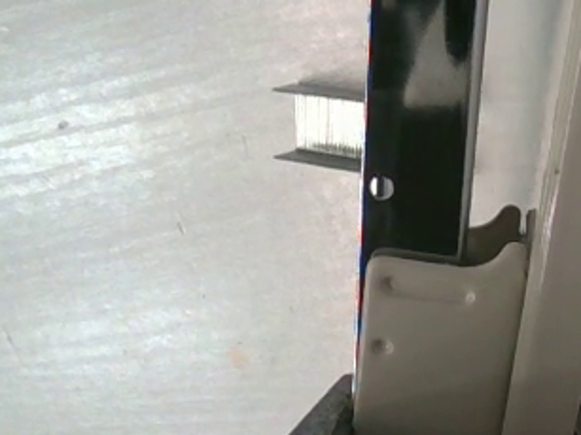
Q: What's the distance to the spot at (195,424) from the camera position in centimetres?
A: 19.7cm.
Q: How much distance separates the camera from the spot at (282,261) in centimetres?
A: 16.9cm.
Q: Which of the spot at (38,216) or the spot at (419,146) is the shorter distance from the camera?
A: The spot at (419,146).
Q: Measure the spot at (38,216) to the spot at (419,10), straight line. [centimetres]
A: 12.9cm.
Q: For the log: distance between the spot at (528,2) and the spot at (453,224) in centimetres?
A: 4.7cm.
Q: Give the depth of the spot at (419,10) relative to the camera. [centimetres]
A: 10.3cm.
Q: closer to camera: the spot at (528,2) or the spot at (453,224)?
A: The spot at (453,224).
